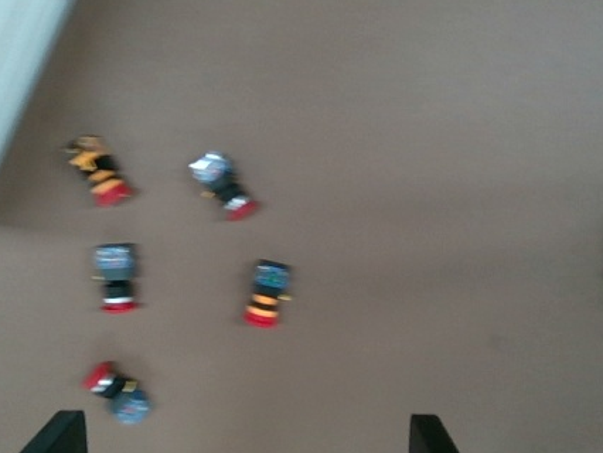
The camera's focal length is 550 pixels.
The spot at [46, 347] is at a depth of 642 mm.
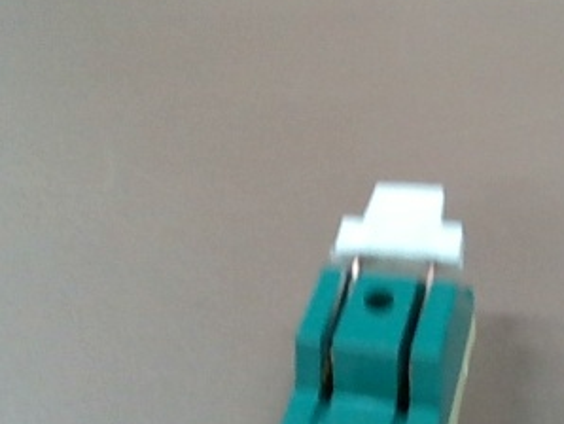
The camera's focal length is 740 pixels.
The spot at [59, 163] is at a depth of 370 mm.
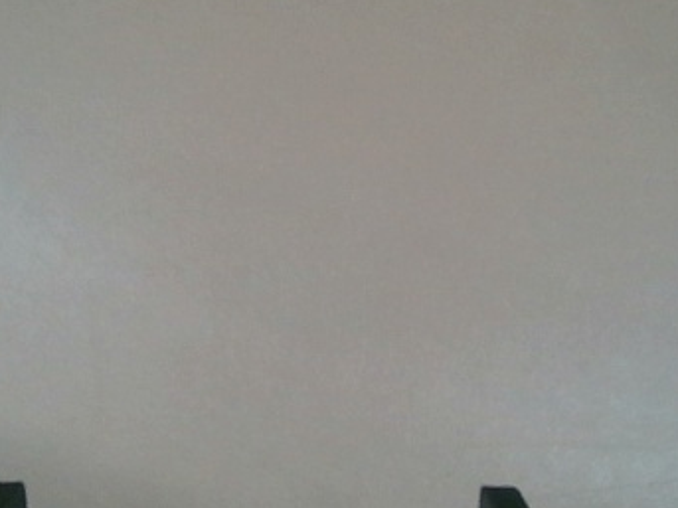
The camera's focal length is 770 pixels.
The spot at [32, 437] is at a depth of 386 mm.
